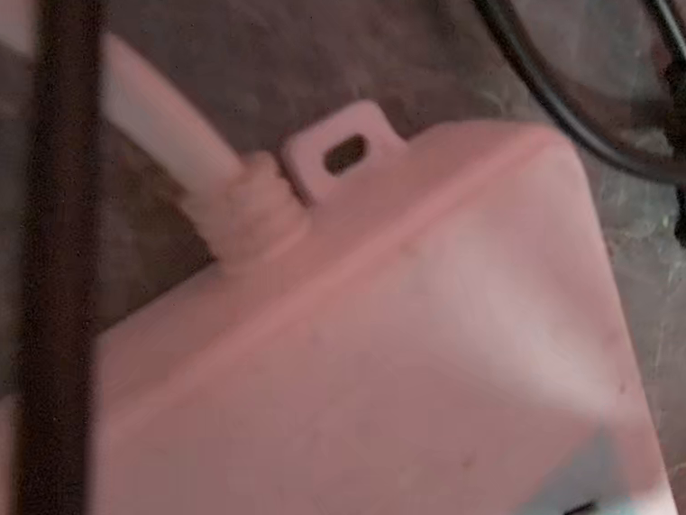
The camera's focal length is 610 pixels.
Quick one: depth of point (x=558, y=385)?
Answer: 0.08 m
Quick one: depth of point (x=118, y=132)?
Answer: 0.09 m
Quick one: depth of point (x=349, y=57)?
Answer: 0.10 m
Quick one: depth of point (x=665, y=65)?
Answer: 0.12 m
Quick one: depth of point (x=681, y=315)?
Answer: 0.14 m
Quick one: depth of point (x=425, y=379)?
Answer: 0.07 m
